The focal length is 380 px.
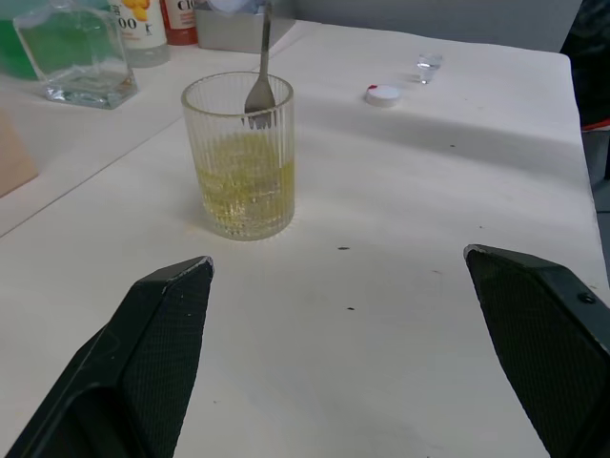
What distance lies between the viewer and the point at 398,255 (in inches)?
9.83

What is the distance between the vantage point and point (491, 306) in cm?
9.2

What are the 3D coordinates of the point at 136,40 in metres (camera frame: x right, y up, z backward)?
(-0.211, 0.238, -0.470)

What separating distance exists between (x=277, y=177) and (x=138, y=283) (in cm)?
17.1

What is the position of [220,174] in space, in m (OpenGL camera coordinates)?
(-0.051, 0.034, -0.230)

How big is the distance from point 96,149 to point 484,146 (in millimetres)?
365

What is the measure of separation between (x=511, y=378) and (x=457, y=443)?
0.327 feet

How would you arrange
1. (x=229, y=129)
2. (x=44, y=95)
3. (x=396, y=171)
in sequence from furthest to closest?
(x=44, y=95), (x=396, y=171), (x=229, y=129)

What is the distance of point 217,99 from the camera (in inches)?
9.87

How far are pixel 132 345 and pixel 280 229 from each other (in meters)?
0.208

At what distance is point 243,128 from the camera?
0.694 feet

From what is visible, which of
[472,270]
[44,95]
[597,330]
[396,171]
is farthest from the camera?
[44,95]

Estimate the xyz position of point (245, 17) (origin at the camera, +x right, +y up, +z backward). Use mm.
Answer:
(-80, 288, -510)

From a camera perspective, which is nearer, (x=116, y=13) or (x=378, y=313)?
(x=378, y=313)

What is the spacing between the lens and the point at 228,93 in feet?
0.831

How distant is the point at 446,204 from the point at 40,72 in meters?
0.437

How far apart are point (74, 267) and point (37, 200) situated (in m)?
0.092

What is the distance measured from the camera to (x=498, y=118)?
0.398 metres

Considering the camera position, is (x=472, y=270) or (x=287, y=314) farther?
(x=287, y=314)

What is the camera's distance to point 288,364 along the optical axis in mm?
193

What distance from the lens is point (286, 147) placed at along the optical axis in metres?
0.234

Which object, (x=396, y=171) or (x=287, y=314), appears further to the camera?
(x=396, y=171)

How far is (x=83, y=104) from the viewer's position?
408 millimetres
